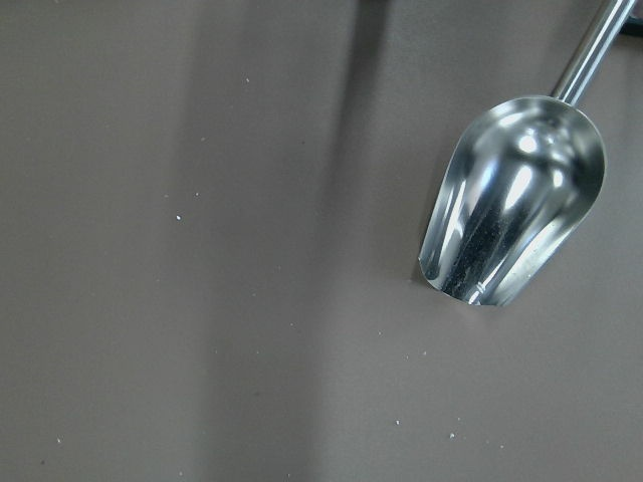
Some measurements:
At what distance from the camera does the point at [206, 172] appear?
0.355 metres

Locate the metal scoop with one point. If it isn't there, say 'not visible'.
[512, 202]

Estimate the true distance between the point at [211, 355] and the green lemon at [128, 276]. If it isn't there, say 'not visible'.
not visible

Camera-to-point at [58, 460] range?
0.358 metres

